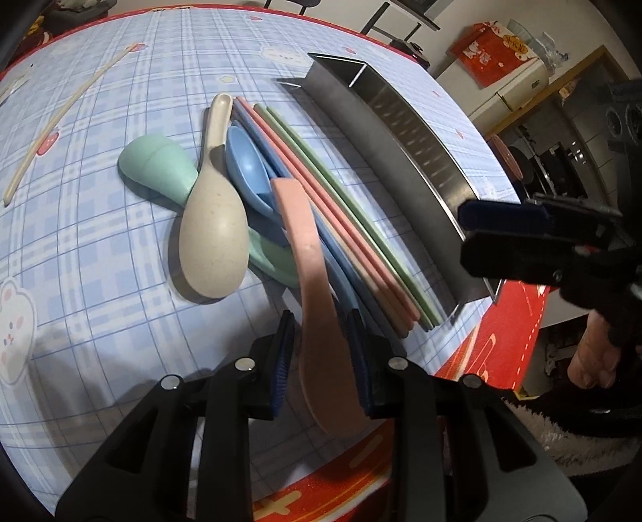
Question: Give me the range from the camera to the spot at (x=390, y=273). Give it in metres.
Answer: ~0.169 metres.

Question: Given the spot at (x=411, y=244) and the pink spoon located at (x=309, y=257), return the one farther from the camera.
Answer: The spot at (x=411, y=244).

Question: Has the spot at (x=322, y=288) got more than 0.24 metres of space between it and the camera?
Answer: No.

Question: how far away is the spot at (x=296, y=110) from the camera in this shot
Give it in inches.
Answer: ~7.7 inches.

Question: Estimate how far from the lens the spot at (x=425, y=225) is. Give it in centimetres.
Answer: ~19.5 centimetres.

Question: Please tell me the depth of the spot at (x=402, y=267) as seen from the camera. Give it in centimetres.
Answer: ~17.7 centimetres.

